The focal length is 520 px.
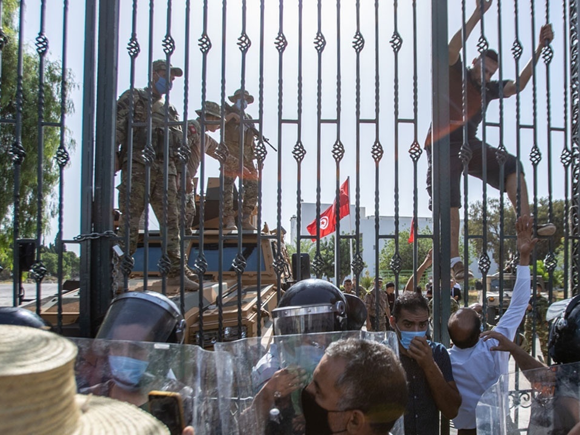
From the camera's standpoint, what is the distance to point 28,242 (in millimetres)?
3257

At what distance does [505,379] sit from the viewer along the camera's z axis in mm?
2172

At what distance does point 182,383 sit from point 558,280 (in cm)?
3036

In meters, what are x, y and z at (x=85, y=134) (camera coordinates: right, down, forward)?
(-1.30, -0.53, 3.34)

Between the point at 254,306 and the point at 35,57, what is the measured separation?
33.8 feet

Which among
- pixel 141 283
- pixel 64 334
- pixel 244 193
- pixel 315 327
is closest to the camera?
pixel 315 327

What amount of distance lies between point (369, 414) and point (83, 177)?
240 centimetres

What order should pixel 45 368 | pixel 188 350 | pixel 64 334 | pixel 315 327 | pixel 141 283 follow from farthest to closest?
pixel 141 283 > pixel 64 334 > pixel 315 327 > pixel 188 350 > pixel 45 368

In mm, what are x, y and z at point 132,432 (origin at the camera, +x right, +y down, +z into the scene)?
(-344, 470, 1149)

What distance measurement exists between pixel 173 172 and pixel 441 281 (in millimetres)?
3616

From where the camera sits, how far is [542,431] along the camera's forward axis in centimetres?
212

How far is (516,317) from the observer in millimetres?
3064

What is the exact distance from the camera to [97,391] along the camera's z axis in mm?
1908

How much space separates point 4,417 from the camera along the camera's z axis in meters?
0.93

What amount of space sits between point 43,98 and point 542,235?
328cm

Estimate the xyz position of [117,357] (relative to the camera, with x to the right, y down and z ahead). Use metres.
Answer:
(-0.64, 0.52, 1.97)

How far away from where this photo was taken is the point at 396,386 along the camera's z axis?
1836mm

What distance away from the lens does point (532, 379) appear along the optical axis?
2.18 meters

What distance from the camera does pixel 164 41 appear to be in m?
3.35

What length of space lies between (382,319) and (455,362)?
4.88 meters

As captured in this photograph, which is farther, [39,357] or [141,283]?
[141,283]

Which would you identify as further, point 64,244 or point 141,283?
point 141,283

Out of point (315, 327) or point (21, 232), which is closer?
point (315, 327)
